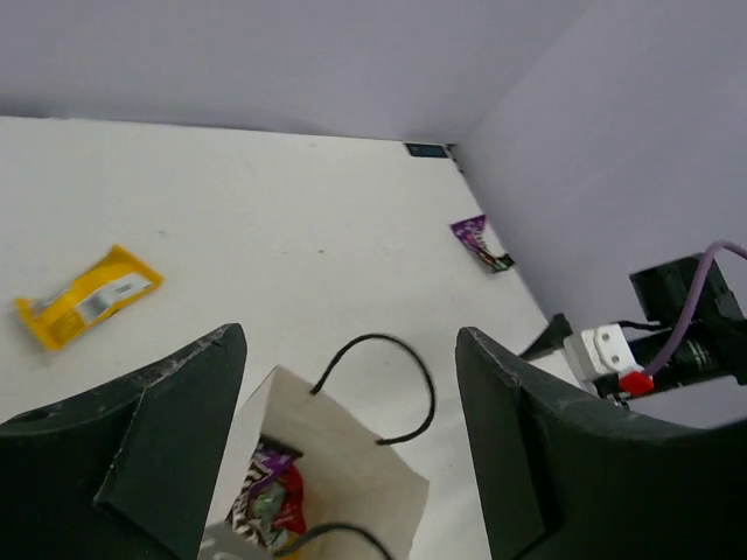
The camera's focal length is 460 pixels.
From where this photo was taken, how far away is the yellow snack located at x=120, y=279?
461 millimeters
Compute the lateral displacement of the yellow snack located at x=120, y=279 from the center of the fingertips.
Left 243 millimeters
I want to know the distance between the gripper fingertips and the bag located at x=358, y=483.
254 millimeters
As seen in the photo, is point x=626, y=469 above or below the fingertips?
Below
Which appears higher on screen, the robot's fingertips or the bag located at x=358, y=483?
The robot's fingertips
